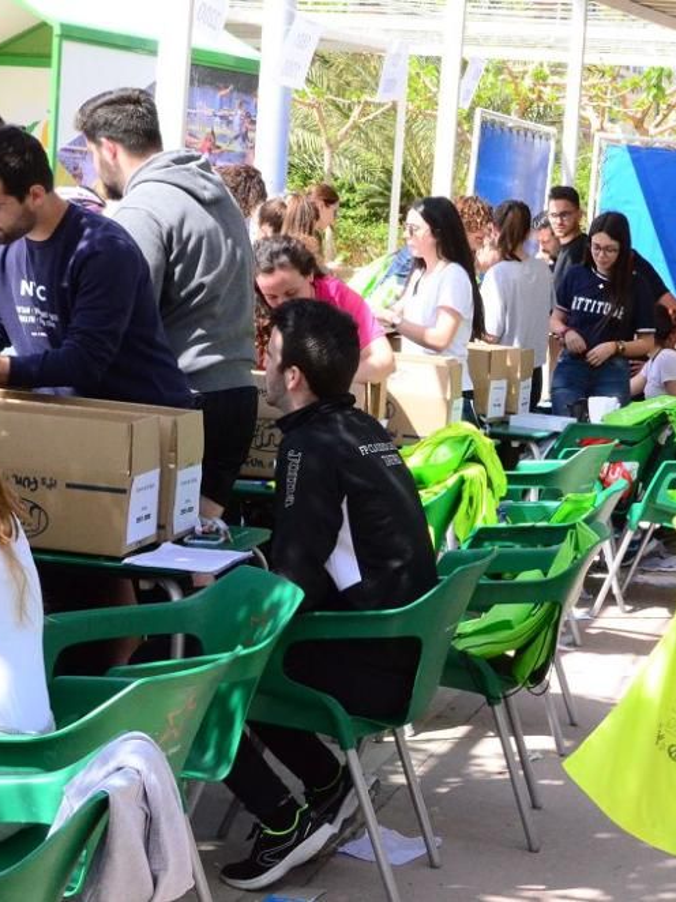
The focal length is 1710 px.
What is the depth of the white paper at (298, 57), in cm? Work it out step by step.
Endpoints: (308, 19), (286, 87)
Physical size ≈ 29.7 cm
Apparent size = sqrt((308 - 286)^2 + (87 - 19)^2) = 71 px
Depth = focal length * physical size / apparent size = 1710 * 29.7 / 71 = 715.3 cm
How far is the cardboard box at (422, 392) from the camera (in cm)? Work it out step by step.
Endpoints: (414, 353), (414, 440)
Physical size ≈ 31.4 cm
Apparent size = 440 - 353 = 87 px
Depth = focal length * physical size / apparent size = 1710 * 31.4 / 87 = 617.2 cm
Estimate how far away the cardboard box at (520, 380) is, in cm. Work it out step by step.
Endpoints: (520, 348), (521, 414)
Physical size ≈ 28.1 cm
Apparent size = sqrt((521 - 520)^2 + (414 - 348)^2) = 66 px
Depth = focal length * physical size / apparent size = 1710 * 28.1 / 66 = 728.0 cm
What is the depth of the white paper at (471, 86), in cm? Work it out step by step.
Endpoints: (478, 58), (461, 108)
Physical size ≈ 38.3 cm
Apparent size = sqrt((478 - 461)^2 + (108 - 58)^2) = 53 px
Depth = focal length * physical size / apparent size = 1710 * 38.3 / 53 = 1235.7 cm
